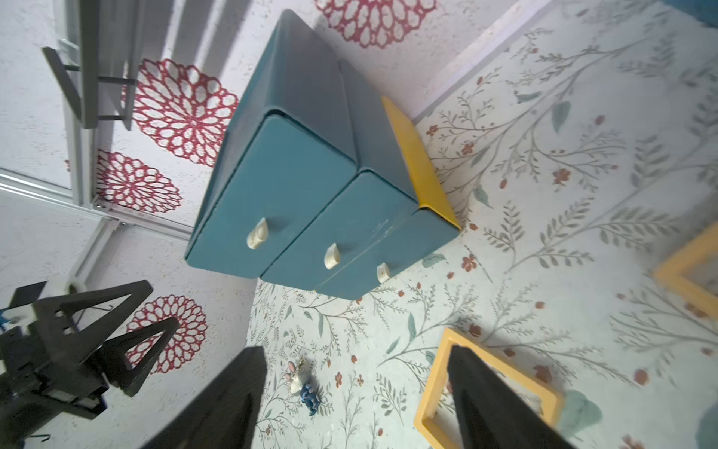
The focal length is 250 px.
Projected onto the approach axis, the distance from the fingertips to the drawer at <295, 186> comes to 125 mm.
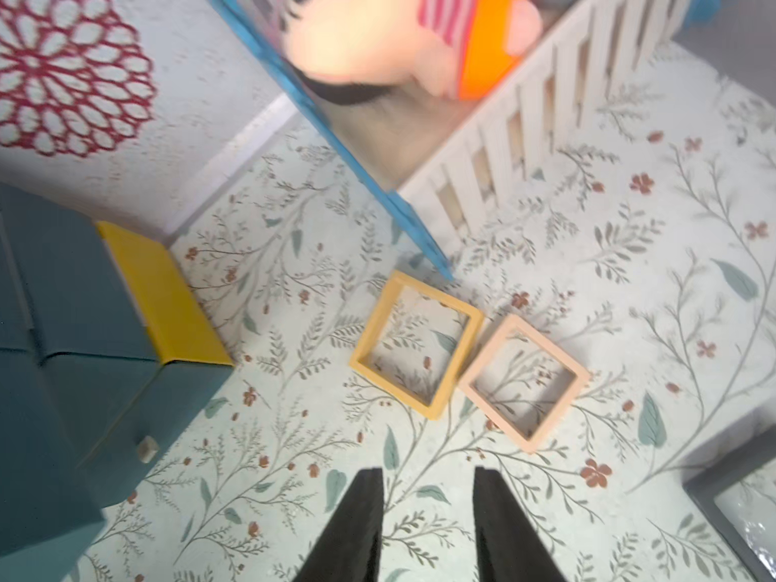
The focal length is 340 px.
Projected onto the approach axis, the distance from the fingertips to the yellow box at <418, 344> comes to 191 mm.
